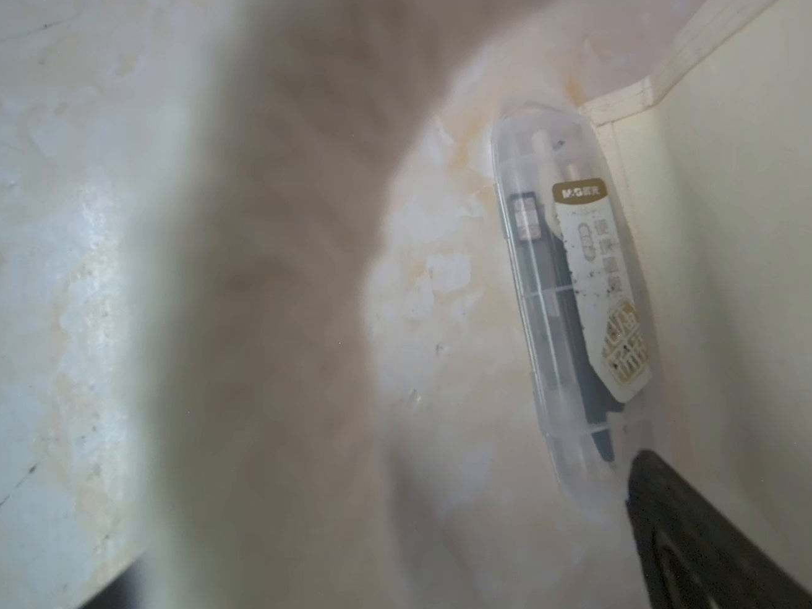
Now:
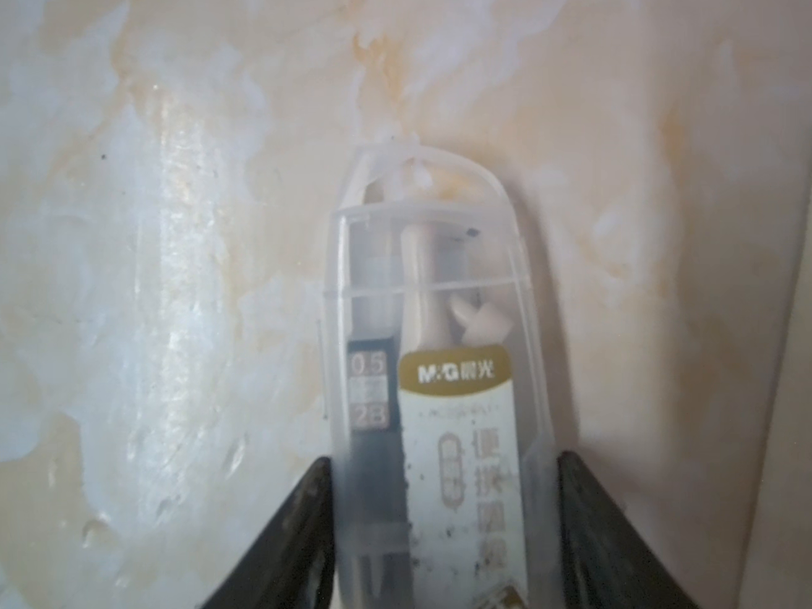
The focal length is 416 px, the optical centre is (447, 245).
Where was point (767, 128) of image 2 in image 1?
[618, 78]
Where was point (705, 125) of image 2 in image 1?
[588, 83]
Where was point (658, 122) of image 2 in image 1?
[564, 85]
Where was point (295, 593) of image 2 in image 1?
on the gripper
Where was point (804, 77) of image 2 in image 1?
[629, 51]
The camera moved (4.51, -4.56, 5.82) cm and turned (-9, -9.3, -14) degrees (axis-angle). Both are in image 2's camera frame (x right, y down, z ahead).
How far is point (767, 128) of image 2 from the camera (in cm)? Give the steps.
In image 1: (618, 78)
Lens distortion: small, but non-square pixels can throw off triangulation
Depth by eye ≈ 9.9 cm
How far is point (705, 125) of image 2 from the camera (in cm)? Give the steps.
In image 1: (588, 83)
Lens distortion: small, but non-square pixels can throw off triangulation
Depth by eye ≈ 9.8 cm
